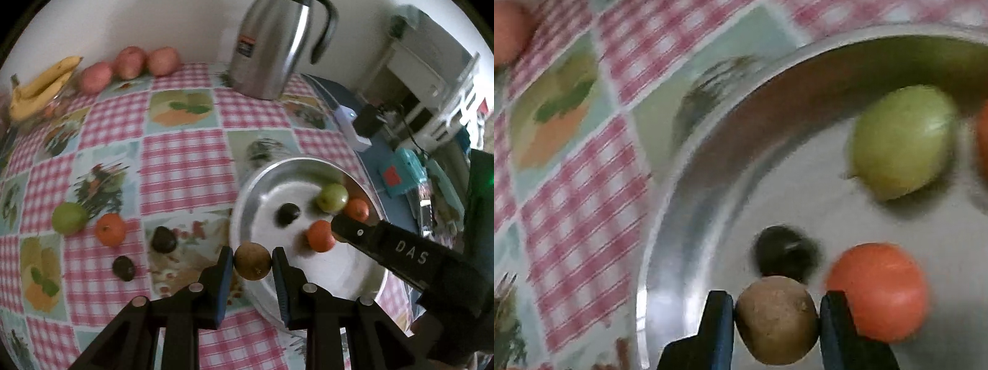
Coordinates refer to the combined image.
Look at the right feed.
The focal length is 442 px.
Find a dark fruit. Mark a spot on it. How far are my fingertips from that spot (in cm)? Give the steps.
Where the fingertips would meet: pixel (775, 312), depth ≈ 12.9 cm
Dark fruit: pixel (785, 251), depth ≈ 19.0 cm
Ahead = object depth − fingertip depth = 19.0 − 12.9 = 6.1 cm
Right of the fingertips ≈ 0.5 cm
Down from the fingertips ≈ -1.0 cm
Total distance = √(ahead² + right² + down²) = √(6.1² + 0.5² + (-1.0)²) = 6.2 cm
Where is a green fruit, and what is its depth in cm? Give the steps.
Pixel: (904, 141)
Opposite edges: (883, 96), (925, 188)
Size in the image = √((925 − 883)² + (188 − 96)²) = 101 px
Physical size ≈ 4.1 cm
Depth = focal length × physical size ÷ size in the image = 442 × 4.1 ÷ 101 = 17.9 cm
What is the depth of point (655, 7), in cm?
31.7
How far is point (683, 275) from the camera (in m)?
0.21
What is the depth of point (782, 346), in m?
0.12
